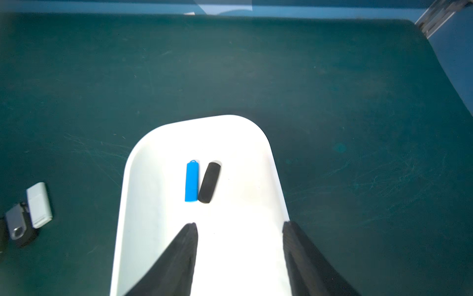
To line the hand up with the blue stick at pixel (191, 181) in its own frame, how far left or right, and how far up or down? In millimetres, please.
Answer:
In the gripper's own frame, pointing the fingers straight at the blue stick at pixel (191, 181) calls for a shift of 65 millimetres left and 66 millimetres down.
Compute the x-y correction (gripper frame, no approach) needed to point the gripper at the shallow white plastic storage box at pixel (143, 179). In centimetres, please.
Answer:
Aligning the claw with the shallow white plastic storage box at pixel (143, 179) in gripper coordinates takes 11.7 centimetres left and 4.3 centimetres down.
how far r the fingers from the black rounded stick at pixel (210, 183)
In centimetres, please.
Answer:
Around 14.9 centimetres to the black rounded stick at pixel (210, 183).
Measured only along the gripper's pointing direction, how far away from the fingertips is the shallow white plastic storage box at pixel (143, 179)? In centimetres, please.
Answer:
10.3 centimetres.
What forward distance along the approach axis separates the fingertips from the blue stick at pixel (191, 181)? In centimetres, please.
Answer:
Roughly 12.7 centimetres.
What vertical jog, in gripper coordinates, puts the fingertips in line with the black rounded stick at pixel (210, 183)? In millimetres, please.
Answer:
In the end effector's frame, the vertical correction needed to align with the black rounded stick at pixel (210, 183) is 68 millimetres down.
